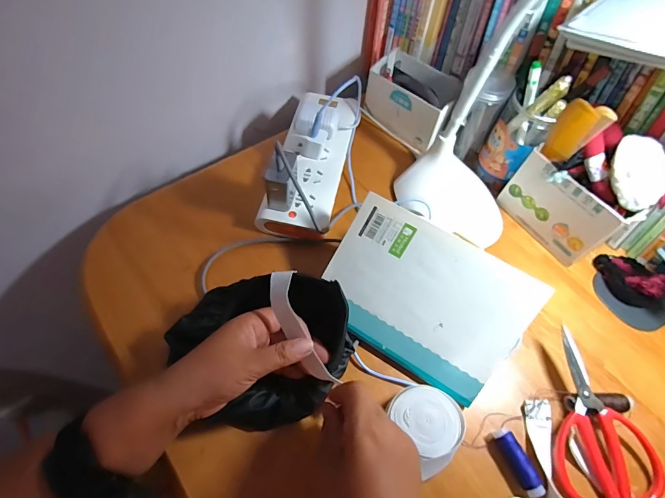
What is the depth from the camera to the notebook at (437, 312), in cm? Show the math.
Opposite edges: (336, 249), (514, 350)
Actual size parallel to the image plane: about 21.3 cm
Size in pixels = sqrt((514 - 336)^2 + (350 - 249)^2) = 205 px
Focal length: about 370 px
Depth = focal length * actual size / size in pixels = 370 * 21.3 / 205 = 38.4 cm
